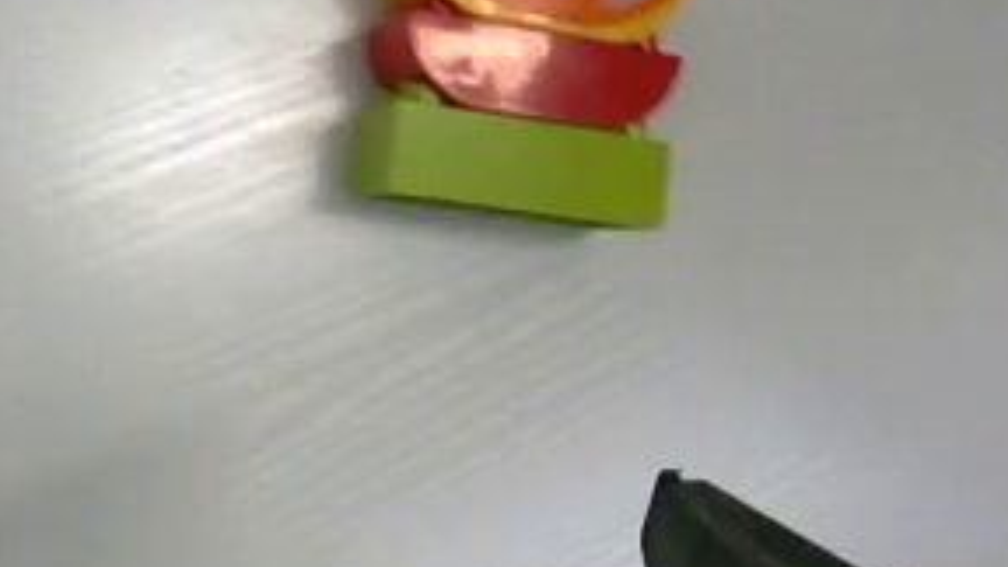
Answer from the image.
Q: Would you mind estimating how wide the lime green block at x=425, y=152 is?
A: 0.8 inches
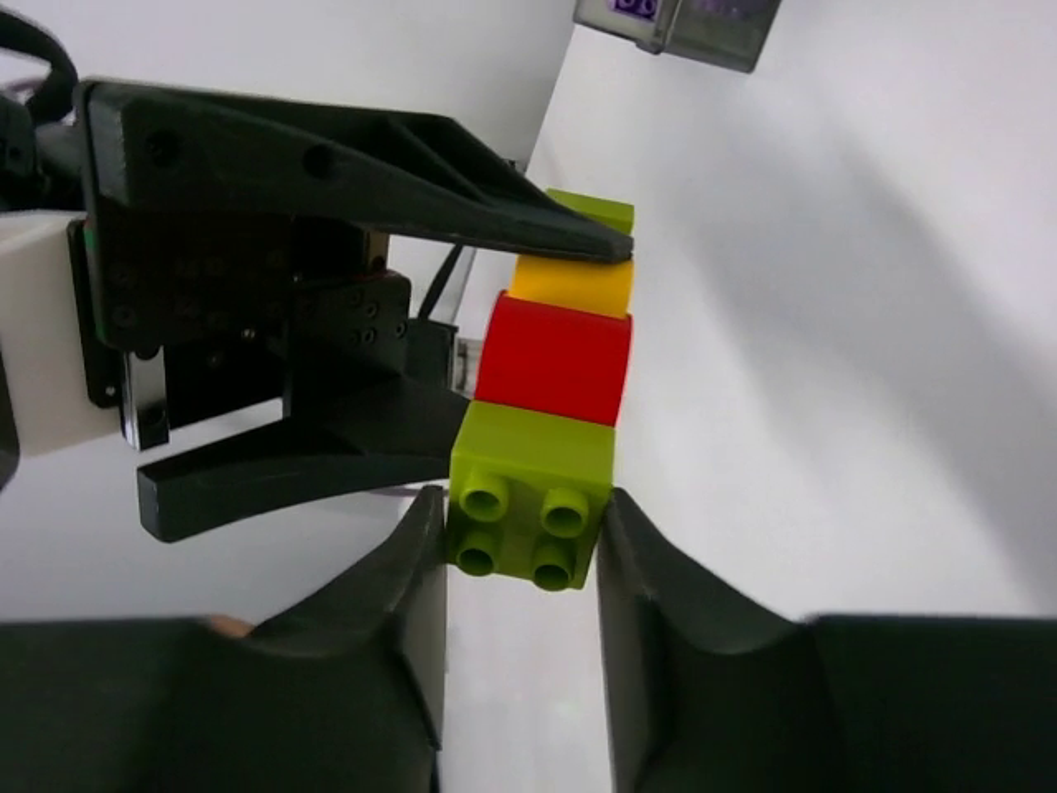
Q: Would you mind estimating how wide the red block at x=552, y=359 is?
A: 1.2 inches
